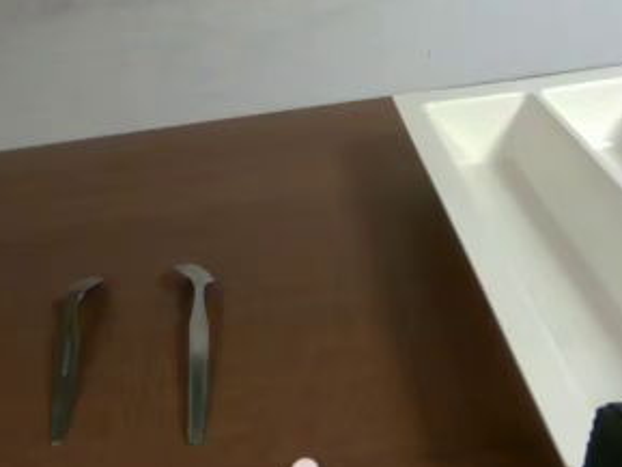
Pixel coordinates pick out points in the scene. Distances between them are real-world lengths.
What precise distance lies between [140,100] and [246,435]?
14.71 inches

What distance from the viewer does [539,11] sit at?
23.48 inches

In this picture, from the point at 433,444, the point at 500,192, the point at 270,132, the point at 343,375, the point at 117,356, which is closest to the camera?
the point at 433,444

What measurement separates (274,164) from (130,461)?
0.906 feet

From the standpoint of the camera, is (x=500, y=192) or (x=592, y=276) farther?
(x=500, y=192)

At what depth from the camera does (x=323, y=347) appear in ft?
1.183

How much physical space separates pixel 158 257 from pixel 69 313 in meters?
0.069

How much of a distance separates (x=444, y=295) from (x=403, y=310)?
25 millimetres

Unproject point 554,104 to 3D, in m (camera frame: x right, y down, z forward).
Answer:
(0.163, -0.088, 0.481)

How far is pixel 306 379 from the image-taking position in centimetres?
34.3

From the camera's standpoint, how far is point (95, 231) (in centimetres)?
47.8

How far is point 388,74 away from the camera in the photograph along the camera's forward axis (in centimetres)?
61.3

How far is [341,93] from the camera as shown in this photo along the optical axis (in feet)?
2.028

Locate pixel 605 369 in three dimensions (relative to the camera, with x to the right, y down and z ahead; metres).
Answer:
(0.136, 0.063, 0.338)

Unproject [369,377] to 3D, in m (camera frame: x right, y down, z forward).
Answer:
(0.027, 0.069, 0.341)

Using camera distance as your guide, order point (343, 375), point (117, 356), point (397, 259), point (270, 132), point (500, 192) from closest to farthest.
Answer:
point (343, 375)
point (117, 356)
point (397, 259)
point (500, 192)
point (270, 132)

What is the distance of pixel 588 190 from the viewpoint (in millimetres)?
402

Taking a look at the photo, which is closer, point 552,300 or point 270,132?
point 552,300

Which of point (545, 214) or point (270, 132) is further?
point (270, 132)

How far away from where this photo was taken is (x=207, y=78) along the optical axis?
59.9 cm

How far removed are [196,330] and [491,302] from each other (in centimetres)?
15.6

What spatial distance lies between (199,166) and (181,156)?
0.090ft

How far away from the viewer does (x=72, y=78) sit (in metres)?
0.587
